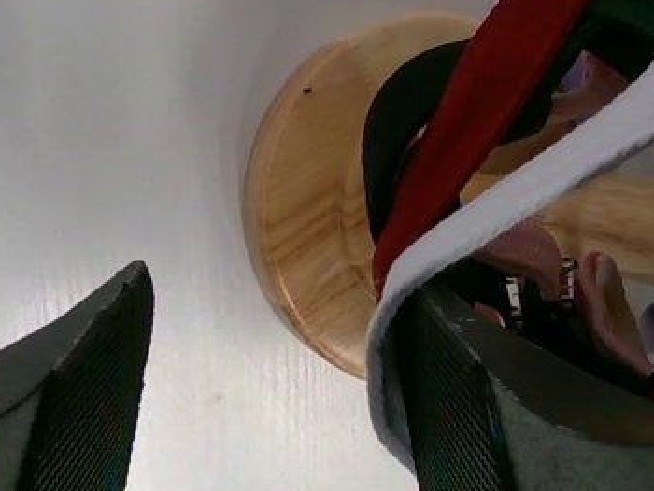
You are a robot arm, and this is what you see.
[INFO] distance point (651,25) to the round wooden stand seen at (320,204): 17.2 centimetres
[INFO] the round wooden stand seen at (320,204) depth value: 27.2 centimetres
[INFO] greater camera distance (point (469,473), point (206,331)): Point (206,331)
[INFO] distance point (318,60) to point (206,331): 11.2 centimetres
